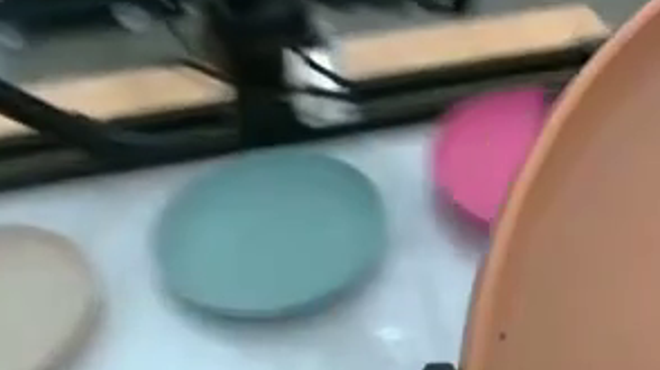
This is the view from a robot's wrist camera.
Prompt: what is distance of pixel (x=19, y=223) to the camera
Response: About 63.0 centimeters

Prompt: What distance is pixel (x=133, y=193) from the camera at?
Response: About 64.3 centimeters

Prompt: Depth estimate for pixel (x=209, y=267), please.
Response: About 56.2 centimeters

Prompt: What is the depth value of pixel (x=176, y=321)?
Response: About 52.6 centimeters

